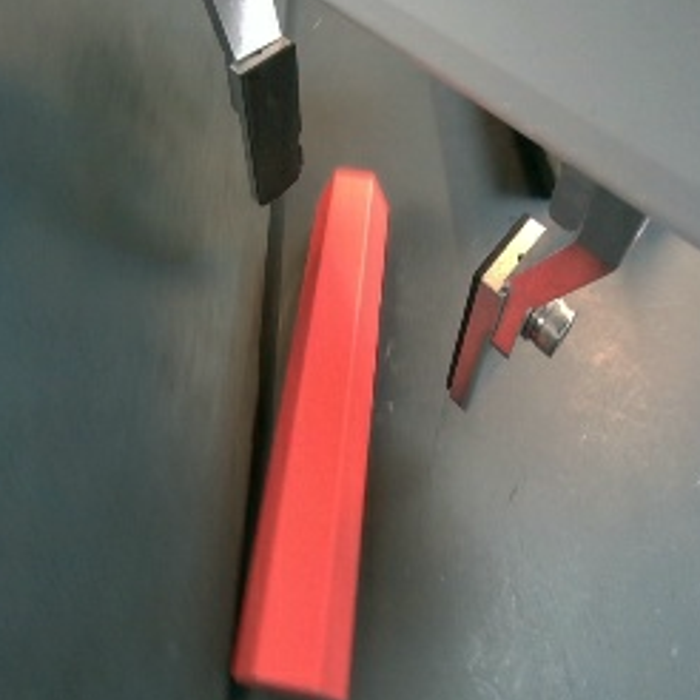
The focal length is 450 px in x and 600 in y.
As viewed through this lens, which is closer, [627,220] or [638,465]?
[627,220]

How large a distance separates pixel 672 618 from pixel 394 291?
0.451 ft

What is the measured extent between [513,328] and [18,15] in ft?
0.563

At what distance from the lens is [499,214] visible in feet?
0.755

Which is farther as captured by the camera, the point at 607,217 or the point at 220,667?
the point at 220,667

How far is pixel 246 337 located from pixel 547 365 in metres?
0.128

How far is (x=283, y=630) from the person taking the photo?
0.118m

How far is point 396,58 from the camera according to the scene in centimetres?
28.9

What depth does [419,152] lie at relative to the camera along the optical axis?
25.0cm

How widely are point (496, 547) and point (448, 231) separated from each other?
0.117 m

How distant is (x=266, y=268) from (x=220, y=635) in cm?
11.8

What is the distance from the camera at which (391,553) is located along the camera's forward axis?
0.157 metres

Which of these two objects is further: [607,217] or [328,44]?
[328,44]

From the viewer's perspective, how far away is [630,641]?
0.482ft

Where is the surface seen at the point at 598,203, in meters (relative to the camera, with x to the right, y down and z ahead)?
(0.049, -0.022, 0.089)

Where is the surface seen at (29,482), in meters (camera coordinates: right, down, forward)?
(-0.079, 0.024, 0.107)

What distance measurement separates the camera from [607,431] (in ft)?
0.589

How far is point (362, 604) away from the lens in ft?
0.489

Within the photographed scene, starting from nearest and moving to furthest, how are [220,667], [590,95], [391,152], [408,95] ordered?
[590,95]
[220,667]
[391,152]
[408,95]

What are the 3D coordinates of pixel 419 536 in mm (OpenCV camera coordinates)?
(25, 50, 159)

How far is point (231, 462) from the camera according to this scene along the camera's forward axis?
153 millimetres

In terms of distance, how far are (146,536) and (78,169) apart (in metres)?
0.091

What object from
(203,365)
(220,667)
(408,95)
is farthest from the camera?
(408,95)
